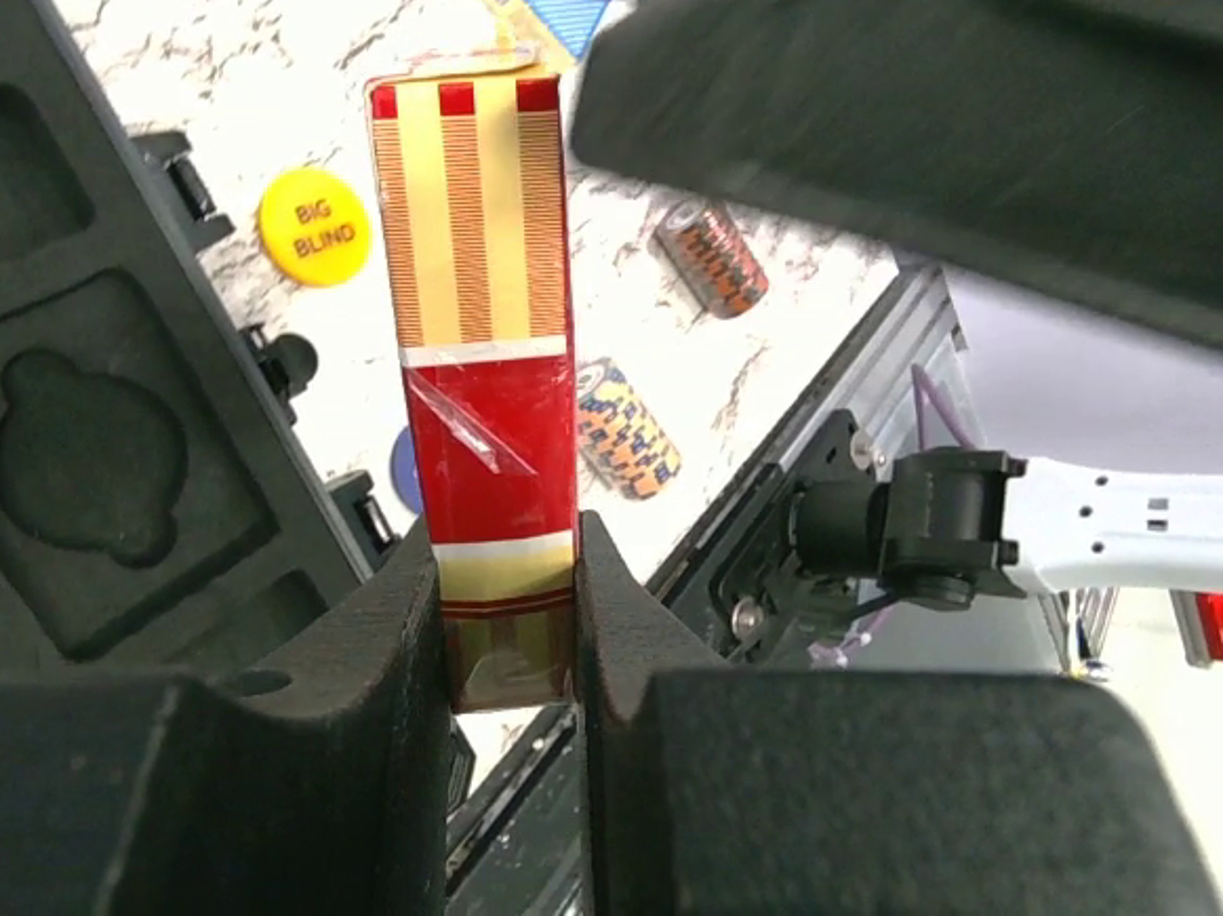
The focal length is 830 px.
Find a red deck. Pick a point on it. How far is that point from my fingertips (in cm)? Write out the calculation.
Where the fingertips would meet: at (519, 525), depth ≈ 14.9 cm
Red deck: at (487, 369), depth ≈ 10.1 cm
Forward = object depth - fingertip depth = 10.1 - 14.9 = -4.8 cm
Right of the fingertips ≈ -0.2 cm
Down from the fingertips ≈ -2.5 cm
Distance = √(forward² + right² + down²) = √((-4.8)² + (-0.2)² + (-2.5)²) = 5.4 cm
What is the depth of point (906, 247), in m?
0.076
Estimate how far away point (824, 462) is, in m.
0.581
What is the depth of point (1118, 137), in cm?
7.0
